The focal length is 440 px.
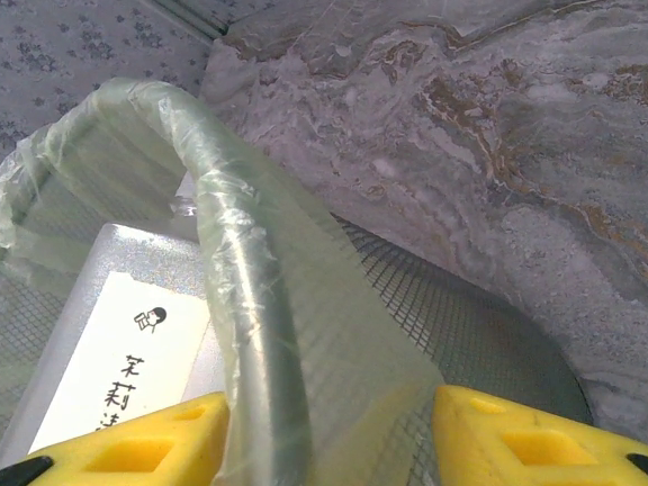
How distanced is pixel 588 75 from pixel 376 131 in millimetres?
195

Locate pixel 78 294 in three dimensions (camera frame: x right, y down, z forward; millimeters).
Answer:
(-76, 16, 136)

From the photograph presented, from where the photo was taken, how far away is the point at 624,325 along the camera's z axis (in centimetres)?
26.7

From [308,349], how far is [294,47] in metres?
0.594

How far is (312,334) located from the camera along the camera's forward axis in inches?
2.83

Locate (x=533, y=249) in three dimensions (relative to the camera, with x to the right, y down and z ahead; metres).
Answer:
(0.153, 0.005, 0.315)

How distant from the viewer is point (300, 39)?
0.586m

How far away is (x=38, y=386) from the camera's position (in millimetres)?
125

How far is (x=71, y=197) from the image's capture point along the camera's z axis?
20.4 cm

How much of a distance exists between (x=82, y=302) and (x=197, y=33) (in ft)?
2.508

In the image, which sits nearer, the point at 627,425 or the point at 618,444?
the point at 618,444

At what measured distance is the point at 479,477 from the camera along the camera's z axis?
0.066 metres

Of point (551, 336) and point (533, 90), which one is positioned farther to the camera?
point (533, 90)

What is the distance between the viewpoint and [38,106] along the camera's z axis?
2.074 ft

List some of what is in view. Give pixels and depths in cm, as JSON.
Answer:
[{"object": "liner", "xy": [344, 357], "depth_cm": 7.6}]

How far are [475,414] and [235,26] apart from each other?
2.552ft

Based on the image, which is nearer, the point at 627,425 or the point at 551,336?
the point at 627,425

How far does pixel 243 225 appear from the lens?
75 mm
